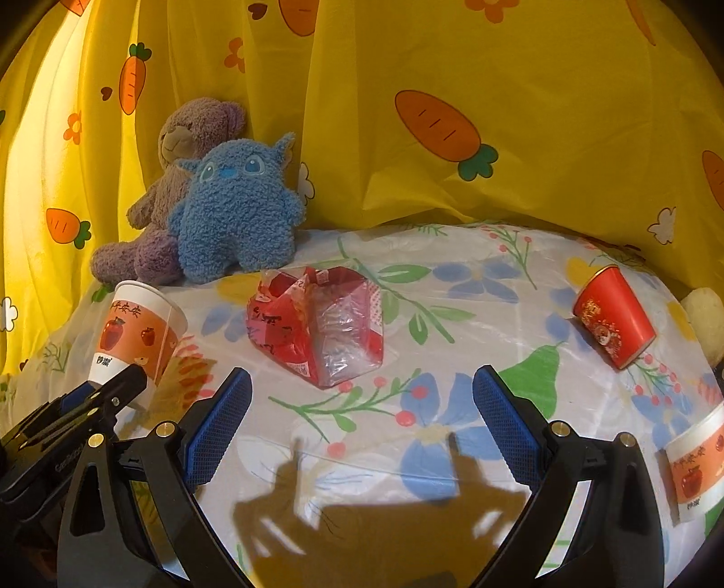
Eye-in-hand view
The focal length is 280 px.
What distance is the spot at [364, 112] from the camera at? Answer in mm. 275mm.
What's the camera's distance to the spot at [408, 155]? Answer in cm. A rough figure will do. 36cm.
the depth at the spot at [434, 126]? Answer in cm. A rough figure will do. 33cm.
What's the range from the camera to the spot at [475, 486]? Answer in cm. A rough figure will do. 13cm.
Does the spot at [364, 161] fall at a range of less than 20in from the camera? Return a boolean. True
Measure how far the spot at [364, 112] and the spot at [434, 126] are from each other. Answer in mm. 116mm.
